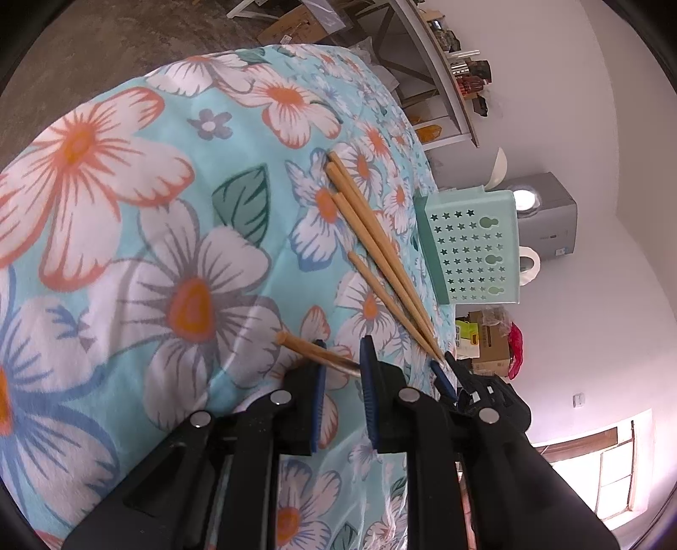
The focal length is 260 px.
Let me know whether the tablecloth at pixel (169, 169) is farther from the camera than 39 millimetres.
Yep
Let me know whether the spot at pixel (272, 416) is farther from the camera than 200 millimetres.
Nope
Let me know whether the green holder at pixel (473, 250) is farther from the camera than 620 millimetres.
Nope
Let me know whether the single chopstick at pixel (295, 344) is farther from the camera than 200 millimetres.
Nope
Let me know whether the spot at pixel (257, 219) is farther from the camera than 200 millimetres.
Nope
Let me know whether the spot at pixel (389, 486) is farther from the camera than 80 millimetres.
Yep
